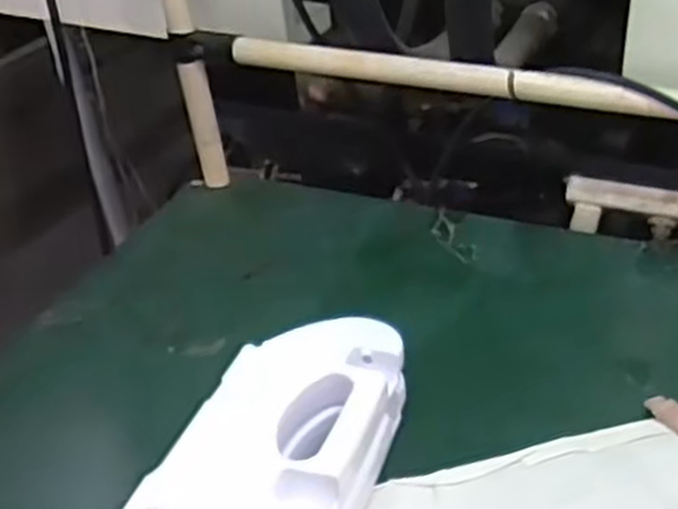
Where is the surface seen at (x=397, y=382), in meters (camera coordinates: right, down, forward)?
(0.048, 0.103, 0.662)

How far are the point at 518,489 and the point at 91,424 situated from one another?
14.12 inches

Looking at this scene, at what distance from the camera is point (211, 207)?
0.944 m

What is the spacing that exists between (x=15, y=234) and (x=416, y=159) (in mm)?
545

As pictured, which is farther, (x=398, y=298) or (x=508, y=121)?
(x=508, y=121)

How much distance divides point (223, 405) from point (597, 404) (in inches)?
12.32

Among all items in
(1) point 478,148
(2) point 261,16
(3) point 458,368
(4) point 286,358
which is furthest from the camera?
(1) point 478,148

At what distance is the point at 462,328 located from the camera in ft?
2.535

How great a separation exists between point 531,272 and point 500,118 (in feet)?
1.492

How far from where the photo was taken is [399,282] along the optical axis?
2.742 ft

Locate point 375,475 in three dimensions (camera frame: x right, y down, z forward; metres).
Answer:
(0.029, 0.167, 0.620)

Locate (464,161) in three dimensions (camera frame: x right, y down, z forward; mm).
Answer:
(181, -132, 1167)

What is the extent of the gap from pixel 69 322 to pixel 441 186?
55.3 centimetres

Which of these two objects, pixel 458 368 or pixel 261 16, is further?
pixel 261 16

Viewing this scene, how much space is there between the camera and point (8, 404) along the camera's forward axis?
74.4cm

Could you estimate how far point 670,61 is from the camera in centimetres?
83.1

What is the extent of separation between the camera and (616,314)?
2.523ft

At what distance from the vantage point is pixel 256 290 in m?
0.841

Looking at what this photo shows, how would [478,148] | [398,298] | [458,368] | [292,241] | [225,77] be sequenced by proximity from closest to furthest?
1. [458,368]
2. [398,298]
3. [292,241]
4. [478,148]
5. [225,77]

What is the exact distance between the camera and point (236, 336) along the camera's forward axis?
798 millimetres

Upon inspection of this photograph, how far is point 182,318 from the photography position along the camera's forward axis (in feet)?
2.701

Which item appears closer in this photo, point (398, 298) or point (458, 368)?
point (458, 368)

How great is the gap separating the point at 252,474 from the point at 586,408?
30.2cm
